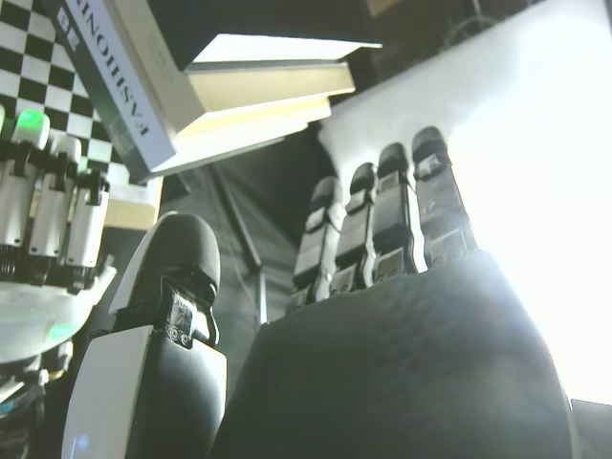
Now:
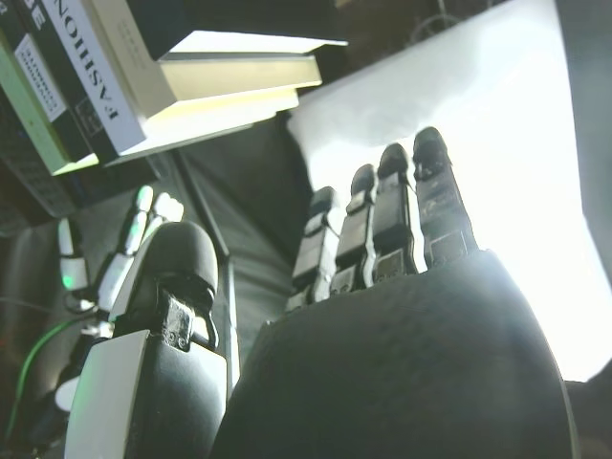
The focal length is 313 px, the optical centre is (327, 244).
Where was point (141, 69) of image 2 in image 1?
[169, 82]
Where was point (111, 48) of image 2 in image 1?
[140, 63]
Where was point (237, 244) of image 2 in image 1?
[269, 254]
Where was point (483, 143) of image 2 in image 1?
[526, 147]
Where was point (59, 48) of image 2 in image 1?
[93, 67]
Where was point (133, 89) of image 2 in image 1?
[162, 103]
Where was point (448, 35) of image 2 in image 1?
[485, 36]
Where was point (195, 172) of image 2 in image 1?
[230, 186]
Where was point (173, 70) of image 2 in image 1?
[201, 81]
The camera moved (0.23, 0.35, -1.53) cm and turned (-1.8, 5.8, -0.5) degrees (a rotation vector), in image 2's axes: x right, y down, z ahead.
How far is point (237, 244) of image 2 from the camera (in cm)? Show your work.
Match in image 1: (269, 254)
Lens distortion: small
Without the rotation = (269, 254) rotated by (1.8, -5.8, 0.5) degrees = (235, 244)
Disparity in x = 235 - 237 = -2 px, too small to triangulate
Depth by eye: about 100.2 cm
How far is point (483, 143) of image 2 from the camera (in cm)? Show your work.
Match in image 1: (526, 147)
Lens distortion: small
Without the rotation = (526, 147) rotated by (1.8, -5.8, 0.5) degrees = (487, 143)
Disparity in x = 487 - 483 = 4 px, too small to triangulate
Depth by eye: about 71.0 cm
